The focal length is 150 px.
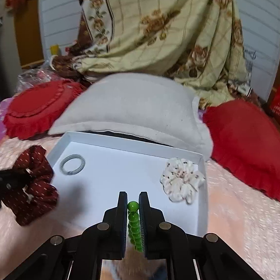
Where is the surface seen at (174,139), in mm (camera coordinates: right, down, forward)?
(74, -2, 322)

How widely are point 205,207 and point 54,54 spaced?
126.6 centimetres

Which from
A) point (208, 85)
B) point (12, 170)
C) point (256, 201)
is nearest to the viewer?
point (12, 170)

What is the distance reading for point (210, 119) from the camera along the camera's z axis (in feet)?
1.489

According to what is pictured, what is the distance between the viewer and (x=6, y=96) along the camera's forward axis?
1203 mm

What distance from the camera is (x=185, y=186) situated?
0.252 meters

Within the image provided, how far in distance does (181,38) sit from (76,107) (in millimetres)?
574

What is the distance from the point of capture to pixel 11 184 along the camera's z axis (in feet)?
0.364

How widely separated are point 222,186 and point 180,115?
0.611 feet

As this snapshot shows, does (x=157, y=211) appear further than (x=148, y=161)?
No

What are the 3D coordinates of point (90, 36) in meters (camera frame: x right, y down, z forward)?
(-0.281, -0.636, 0.729)

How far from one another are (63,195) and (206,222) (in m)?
0.268

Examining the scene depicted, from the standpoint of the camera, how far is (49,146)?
35.4 cm

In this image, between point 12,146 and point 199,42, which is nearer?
point 12,146

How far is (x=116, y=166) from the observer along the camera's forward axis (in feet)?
1.053

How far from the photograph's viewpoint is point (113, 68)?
689 mm

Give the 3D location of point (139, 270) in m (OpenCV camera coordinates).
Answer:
(0.003, 0.193, 0.164)

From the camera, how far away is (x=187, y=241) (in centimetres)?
6.0

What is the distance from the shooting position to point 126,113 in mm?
338

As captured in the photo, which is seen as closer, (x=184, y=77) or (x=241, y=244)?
(x=241, y=244)

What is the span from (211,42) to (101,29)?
0.635 metres

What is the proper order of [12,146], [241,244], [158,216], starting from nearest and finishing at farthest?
[158,216], [241,244], [12,146]

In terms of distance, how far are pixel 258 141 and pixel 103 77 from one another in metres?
0.725
